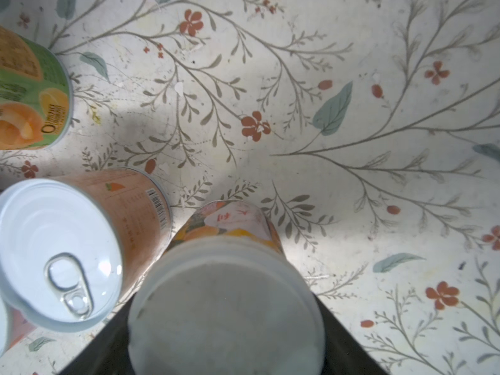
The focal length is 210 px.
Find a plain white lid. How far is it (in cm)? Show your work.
Location: (45, 220)
Opposite edges: (13, 185), (95, 323)
Span in the image = √((95 - 13)² + (323 - 185)²) = 161 px
Actual span ≈ 7.5 cm
Depth = focal length × actual span / span in the image = 210 × 7.5 / 161 = 9.8 cm
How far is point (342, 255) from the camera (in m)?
0.15
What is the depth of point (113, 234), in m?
0.10
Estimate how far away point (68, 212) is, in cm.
10.0
